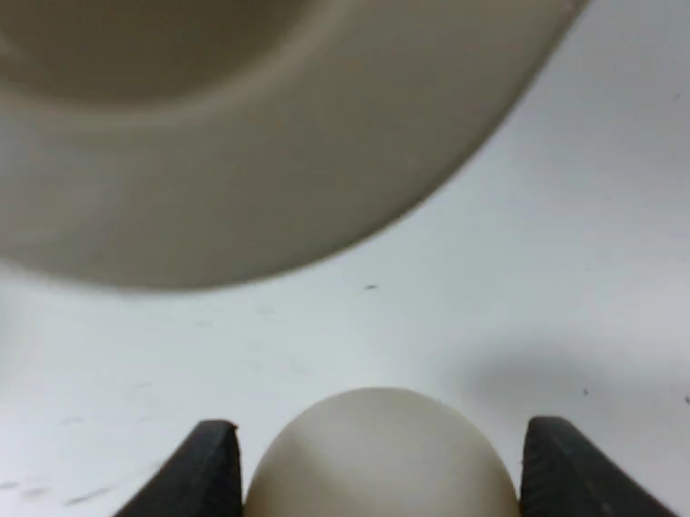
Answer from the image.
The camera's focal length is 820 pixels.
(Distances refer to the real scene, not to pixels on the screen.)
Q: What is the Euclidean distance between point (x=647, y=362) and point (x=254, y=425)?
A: roughly 77 millimeters
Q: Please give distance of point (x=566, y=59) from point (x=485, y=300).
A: roughly 46 millimeters
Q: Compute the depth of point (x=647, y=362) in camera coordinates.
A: roughly 157 millimeters
